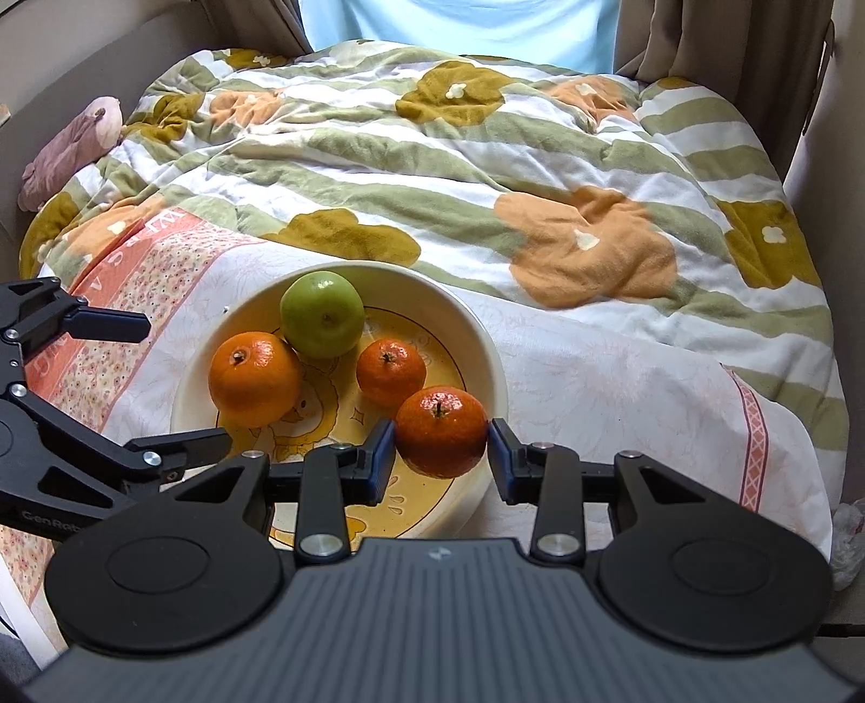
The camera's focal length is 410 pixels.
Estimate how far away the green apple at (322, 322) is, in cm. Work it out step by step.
Actual size: about 5.2 cm
Opposite edges: (322, 271), (322, 358)
Size in the image = 358 - 271 = 87 px
Depth = focal length * actual size / size in the image = 410 * 5.2 / 87 = 24.5 cm
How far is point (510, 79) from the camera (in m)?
0.729
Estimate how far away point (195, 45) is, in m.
1.039
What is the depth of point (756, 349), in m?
0.399
